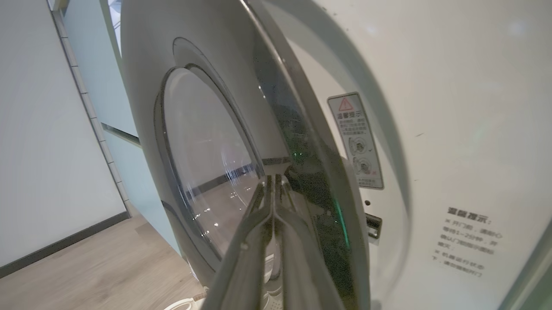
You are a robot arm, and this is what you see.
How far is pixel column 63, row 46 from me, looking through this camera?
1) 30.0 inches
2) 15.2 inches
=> 1
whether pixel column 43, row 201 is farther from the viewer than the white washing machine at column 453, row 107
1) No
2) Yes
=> 2
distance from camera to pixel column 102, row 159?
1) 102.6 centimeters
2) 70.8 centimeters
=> 1
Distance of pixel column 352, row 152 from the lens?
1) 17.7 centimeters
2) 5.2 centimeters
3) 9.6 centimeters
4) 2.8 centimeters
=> 1
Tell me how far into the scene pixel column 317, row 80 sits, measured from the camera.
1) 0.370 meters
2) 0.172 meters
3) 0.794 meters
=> 2
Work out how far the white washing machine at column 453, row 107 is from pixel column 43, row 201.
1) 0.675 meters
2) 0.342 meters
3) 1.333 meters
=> 3
